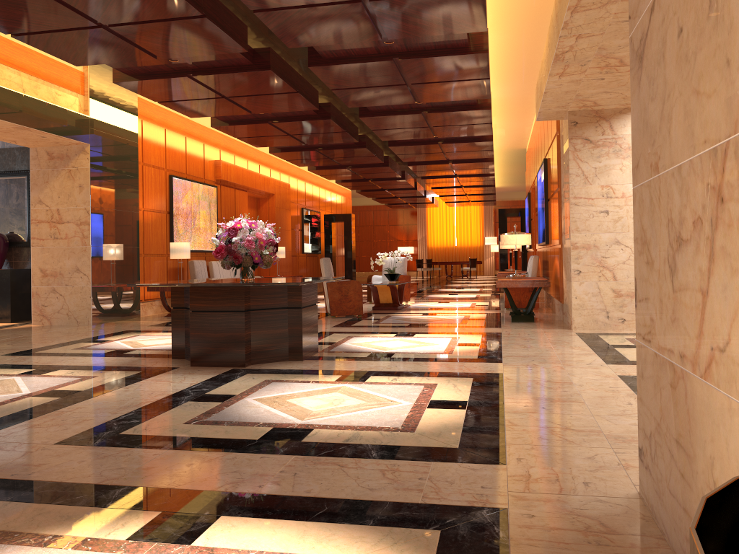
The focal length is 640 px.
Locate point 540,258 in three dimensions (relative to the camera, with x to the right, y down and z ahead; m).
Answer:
(3.47, 0.15, 12.96)

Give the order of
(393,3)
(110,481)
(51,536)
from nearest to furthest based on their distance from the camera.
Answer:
1. (51,536)
2. (110,481)
3. (393,3)

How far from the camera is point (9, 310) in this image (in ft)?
33.5

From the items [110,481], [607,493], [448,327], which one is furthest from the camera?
[448,327]

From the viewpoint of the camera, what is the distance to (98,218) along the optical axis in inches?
387

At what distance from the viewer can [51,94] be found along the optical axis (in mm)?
8985

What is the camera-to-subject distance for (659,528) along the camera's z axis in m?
2.17

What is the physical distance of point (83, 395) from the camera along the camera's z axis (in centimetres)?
452

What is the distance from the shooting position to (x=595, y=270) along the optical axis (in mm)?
7907

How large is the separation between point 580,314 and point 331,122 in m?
5.39

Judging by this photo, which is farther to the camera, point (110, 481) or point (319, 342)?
point (319, 342)

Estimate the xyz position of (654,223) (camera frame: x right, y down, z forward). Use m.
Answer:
(0.97, -0.09, 2.19)

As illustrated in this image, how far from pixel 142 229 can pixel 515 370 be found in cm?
795

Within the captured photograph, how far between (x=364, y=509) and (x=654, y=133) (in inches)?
66.5

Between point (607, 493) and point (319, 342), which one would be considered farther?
point (319, 342)

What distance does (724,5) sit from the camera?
148 cm

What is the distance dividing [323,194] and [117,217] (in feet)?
41.9

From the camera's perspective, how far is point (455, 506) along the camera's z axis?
2397mm

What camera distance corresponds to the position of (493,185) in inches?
848

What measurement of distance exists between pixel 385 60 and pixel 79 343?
4.93m

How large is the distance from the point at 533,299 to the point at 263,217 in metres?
10.00

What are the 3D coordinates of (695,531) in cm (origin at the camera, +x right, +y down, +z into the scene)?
(17, 15, 34)

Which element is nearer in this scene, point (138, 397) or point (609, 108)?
point (138, 397)
